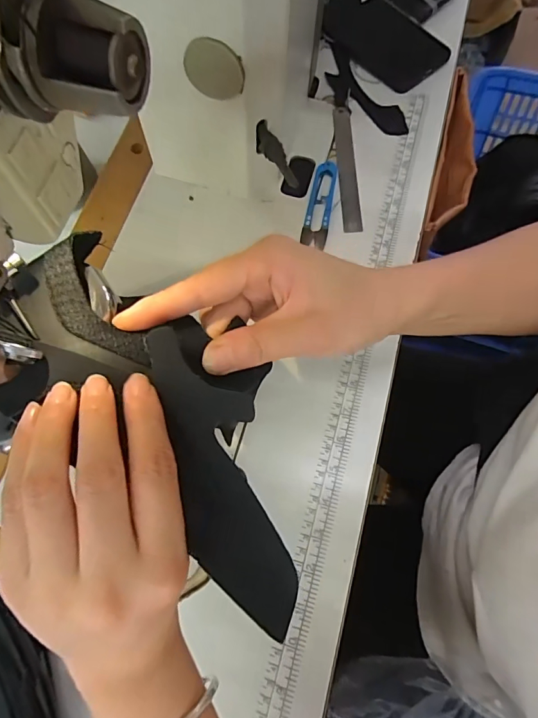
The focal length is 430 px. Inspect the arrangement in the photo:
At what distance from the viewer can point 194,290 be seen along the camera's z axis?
0.212m

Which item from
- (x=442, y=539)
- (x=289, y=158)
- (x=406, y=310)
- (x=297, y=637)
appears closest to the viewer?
(x=406, y=310)

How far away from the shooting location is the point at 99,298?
230 millimetres

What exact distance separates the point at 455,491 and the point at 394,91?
44.6 cm

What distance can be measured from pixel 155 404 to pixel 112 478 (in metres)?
0.038

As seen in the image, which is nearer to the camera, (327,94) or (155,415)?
(155,415)

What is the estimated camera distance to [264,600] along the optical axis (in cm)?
18.4

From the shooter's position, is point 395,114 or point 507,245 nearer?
point 507,245

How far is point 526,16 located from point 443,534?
186.3 cm

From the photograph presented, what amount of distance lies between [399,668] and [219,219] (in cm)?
45.6

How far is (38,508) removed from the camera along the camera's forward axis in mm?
158

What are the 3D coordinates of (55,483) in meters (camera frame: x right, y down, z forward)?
(-0.080, 0.047, 0.163)

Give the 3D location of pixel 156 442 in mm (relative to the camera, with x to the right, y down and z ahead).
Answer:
(-47, 35, 181)

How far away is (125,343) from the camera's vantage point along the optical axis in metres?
0.212

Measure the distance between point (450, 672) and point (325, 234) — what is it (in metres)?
0.423

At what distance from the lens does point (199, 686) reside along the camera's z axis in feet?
0.686

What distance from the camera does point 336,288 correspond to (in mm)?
222

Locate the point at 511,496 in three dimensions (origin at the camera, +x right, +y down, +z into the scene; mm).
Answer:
(156, 88, 277)

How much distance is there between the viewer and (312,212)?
452 mm

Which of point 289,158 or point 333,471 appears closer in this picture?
point 333,471

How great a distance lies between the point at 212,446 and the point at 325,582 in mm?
188

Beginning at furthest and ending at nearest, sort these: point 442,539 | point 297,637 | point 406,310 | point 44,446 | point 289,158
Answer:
point 289,158 → point 442,539 → point 297,637 → point 406,310 → point 44,446

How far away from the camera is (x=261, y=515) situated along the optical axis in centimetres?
19.9
